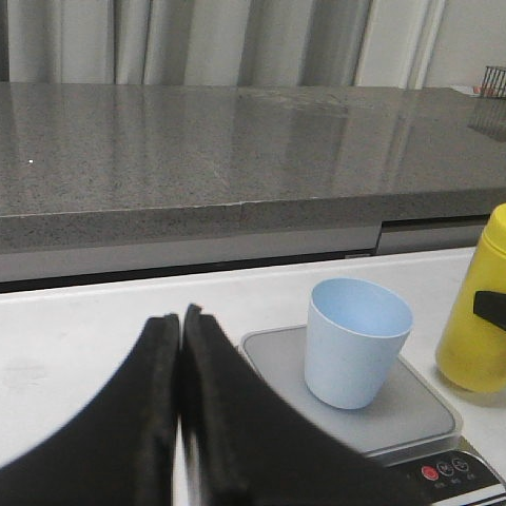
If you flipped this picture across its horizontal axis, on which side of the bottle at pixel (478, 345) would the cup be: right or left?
left

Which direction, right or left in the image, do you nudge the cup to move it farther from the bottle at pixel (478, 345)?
left

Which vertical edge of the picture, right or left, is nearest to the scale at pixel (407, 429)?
right

